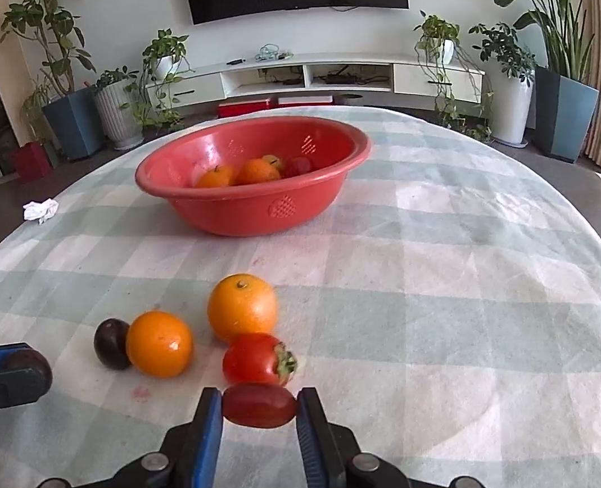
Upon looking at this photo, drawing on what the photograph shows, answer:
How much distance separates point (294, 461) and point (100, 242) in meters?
0.266

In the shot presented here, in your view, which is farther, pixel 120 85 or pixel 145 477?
pixel 120 85

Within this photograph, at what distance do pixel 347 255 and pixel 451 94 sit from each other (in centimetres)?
187.0

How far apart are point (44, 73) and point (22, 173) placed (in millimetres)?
865

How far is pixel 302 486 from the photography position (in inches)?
4.62

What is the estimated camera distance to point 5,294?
24.0cm

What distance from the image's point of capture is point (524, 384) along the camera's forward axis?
14.8 cm

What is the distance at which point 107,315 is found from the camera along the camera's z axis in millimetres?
210

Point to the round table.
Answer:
(453,314)

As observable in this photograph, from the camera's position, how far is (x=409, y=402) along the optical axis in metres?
0.149

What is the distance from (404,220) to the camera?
276mm

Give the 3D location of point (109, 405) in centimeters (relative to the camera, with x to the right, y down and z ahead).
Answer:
(-10.5, 8.6, 15.3)

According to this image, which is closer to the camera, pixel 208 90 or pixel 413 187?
pixel 413 187

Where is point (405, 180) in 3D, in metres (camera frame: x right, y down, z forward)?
(0.107, -0.067, 0.338)

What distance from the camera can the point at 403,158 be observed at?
385 mm

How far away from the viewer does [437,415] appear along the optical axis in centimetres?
14.1

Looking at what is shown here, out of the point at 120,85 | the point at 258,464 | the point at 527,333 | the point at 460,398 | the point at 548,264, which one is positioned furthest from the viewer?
the point at 120,85

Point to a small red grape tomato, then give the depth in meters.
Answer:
(260, 405), 0.108 meters

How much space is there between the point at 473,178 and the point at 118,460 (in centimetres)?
39.8
